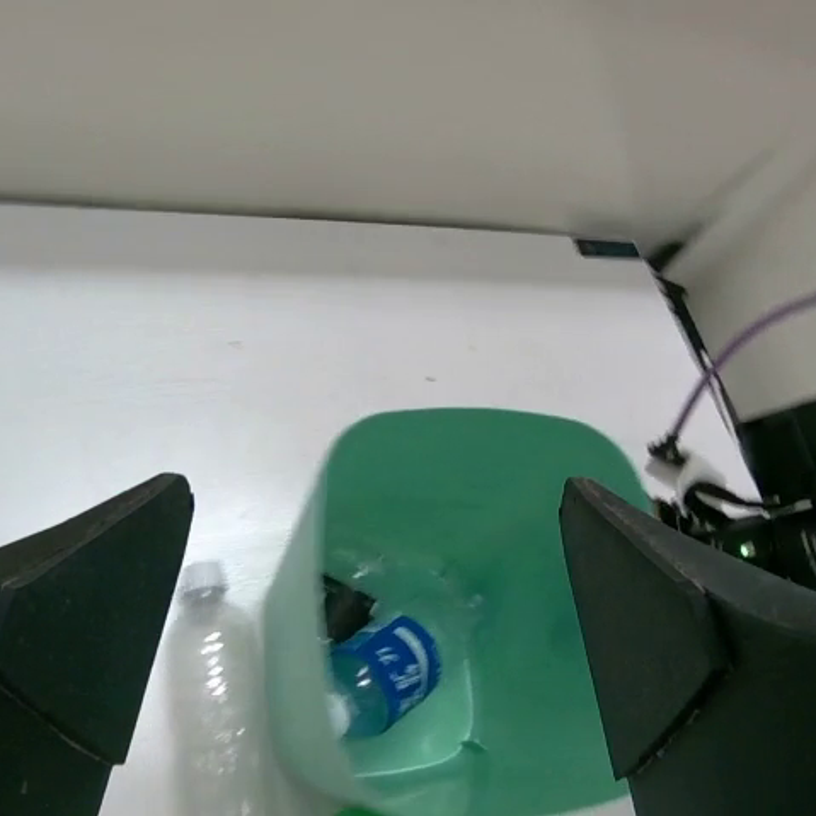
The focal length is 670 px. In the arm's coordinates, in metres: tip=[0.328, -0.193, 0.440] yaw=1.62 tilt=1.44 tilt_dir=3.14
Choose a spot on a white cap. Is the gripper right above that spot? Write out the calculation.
White cap: at (201, 578)
Spot straight below the gripper: (183, 715)
Offset right in the image ≈ -0.006 m (measured in the arm's xy plane; from this camera angle, the point appears right of the landing spot)
Offset up in the image ≈ 0.090 m
Image right, in the arm's axes = (cos(yaw), sin(yaw)) = (cos(1.62), sin(1.62)) = (-0.049, 0.999)
Image up, in the arm's axes = (-sin(yaw), cos(yaw)) = (-0.999, -0.049)
Move = offset right * image right + offset up * image up = -0.006 * (-0.049, 0.999) + 0.090 * (-0.999, -0.049) = (-0.090, -0.010) m
Target = tip + move = (0.328, -0.193) + (-0.090, -0.010) = (0.238, -0.203) m
Length of the move = sqrt((-0.090)^2 + (-0.010)^2) = 0.091 m
Lined up (within 0.02 m)? 0.091 >= 0.02, so no
